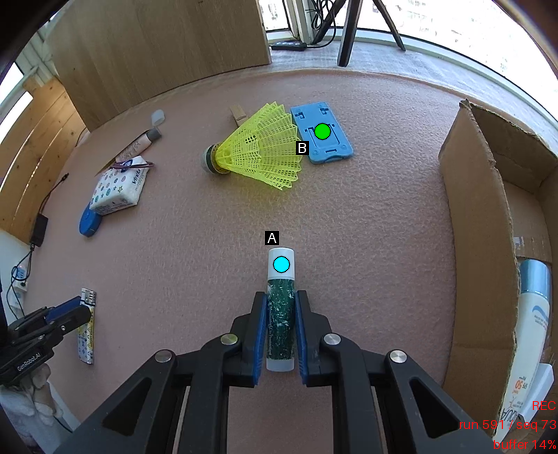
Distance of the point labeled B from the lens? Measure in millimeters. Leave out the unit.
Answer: 162
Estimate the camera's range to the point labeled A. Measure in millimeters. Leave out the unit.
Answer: 119
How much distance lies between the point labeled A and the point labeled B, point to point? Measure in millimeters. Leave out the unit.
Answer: 120
